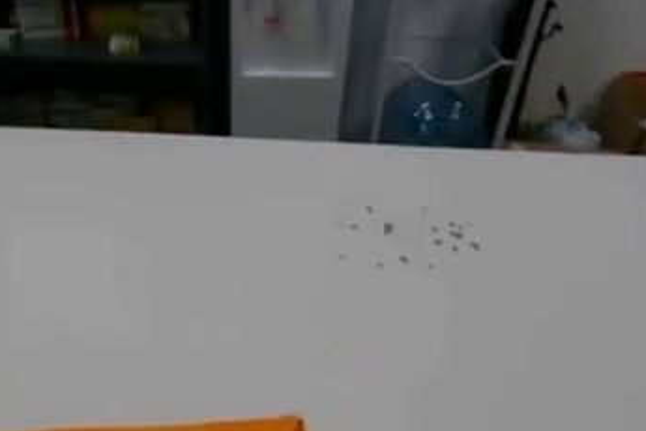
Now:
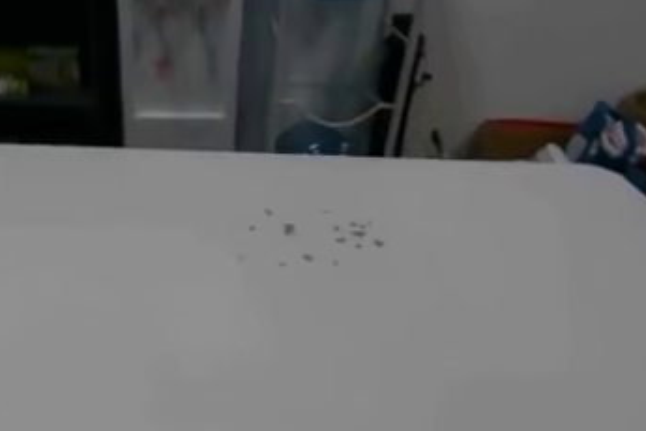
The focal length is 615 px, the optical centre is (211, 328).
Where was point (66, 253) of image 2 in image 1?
[180, 247]
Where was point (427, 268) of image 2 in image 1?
[519, 275]
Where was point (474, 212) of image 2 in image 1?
[577, 214]
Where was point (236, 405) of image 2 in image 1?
[325, 401]
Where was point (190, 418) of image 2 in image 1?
[283, 410]
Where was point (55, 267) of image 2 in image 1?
[170, 260]
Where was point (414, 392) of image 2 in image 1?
[490, 400]
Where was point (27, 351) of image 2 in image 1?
[147, 340]
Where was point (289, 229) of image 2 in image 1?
[384, 229]
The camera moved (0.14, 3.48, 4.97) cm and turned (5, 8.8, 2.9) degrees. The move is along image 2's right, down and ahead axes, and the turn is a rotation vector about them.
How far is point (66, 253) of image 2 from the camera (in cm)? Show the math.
In image 1: (180, 247)
Lens distortion: small
With the camera's turn undone = (180, 247) rotated by (-5, -8.8, -2.9) degrees = (82, 304)
Disparity in y = 304 - 253 = 51 px
Pixels from centre = 304 - 328 = -24 px
Depth = (focal length * move down - pixels from centre * move ahead) / disparity = (615 * 3.48 - (-24) * 4.97) / 51 = (2140.2 - (-119.28)) / 51 = 2259.48 / 51 = 44.3 cm
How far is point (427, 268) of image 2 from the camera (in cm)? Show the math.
In image 1: (519, 275)
Lens distortion: small
With the camera's turn undone = (519, 275) rotated by (-5, -8.8, -2.9) degrees = (406, 318)
Disparity in y = 318 - 268 = 50 px
Pixels from centre = 318 - 328 = -10 px
Depth = (focal length * move down - pixels from centre * move ahead) / disparity = (615 * 3.48 - (-10) * 4.97) / 50 = (2140.2 - (-49.7)) / 50 = 2189.9 / 50 = 43.8 cm
